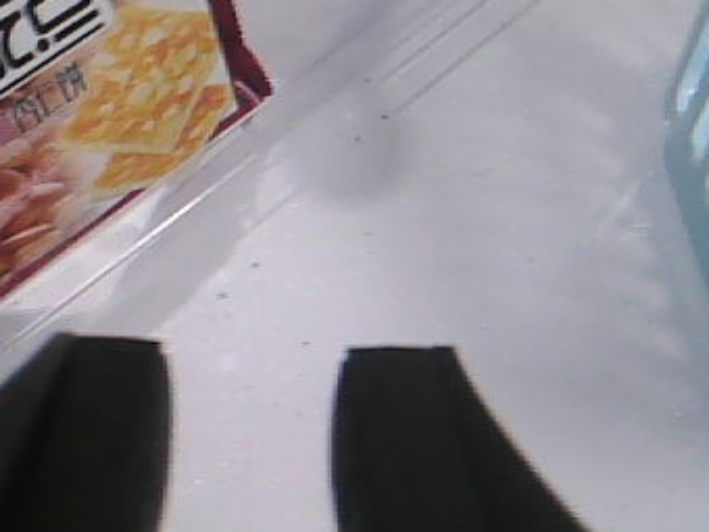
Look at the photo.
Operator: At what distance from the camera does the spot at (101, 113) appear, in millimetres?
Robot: 342 millimetres
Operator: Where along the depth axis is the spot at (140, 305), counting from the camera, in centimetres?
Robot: 38.2 centimetres
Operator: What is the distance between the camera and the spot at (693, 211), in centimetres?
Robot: 40.1 centimetres
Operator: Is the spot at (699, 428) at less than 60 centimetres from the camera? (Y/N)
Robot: Y
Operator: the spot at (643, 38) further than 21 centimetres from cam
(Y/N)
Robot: Y
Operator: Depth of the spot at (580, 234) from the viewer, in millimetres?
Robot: 406 millimetres
